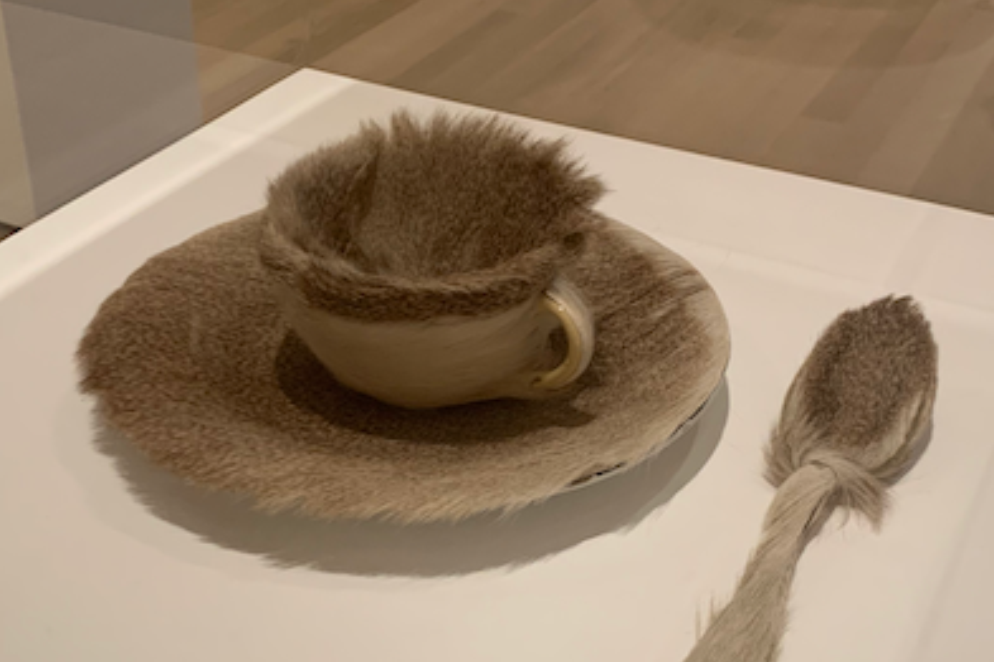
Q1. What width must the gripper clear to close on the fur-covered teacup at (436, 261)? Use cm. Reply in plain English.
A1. In reality, the fur-covered teacup at (436, 261) is 11.3 cm wide.

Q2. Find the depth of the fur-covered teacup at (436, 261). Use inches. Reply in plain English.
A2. The z-distance from the camera to the fur-covered teacup at (436, 261) is 30.2 in.

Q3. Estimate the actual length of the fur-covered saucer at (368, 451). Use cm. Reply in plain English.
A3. The object referred to as the fur-covered saucer at (368, 451) is roughly 22.3 cm long.

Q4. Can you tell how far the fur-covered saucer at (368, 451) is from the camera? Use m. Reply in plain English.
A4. From where the picture was taken, the fur-covered saucer at (368, 451) is about 0.706 m away.

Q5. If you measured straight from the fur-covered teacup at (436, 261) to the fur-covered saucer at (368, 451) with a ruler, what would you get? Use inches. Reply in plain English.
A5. The actual distance between the fur-covered teacup at (436, 261) and the fur-covered saucer at (368, 451) is close to 3.7 in.

